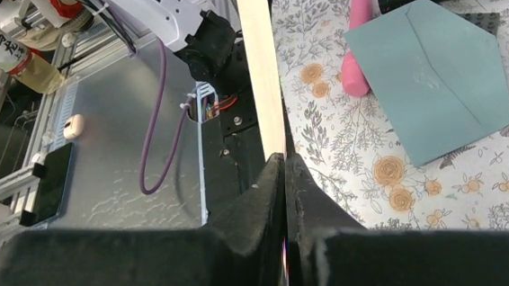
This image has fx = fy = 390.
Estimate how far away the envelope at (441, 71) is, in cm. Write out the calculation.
Real size: about 16.2 cm
Edge pixels: (380, 101), (498, 45)
Size in the image = sqrt((498 - 380)^2 + (101 - 45)^2) = 131 px
Distance = focal length * real size / size in the image = 390 * 16.2 / 131 = 48.2 cm
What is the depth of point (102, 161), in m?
0.737
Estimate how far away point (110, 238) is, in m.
0.033
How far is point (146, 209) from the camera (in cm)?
62.5
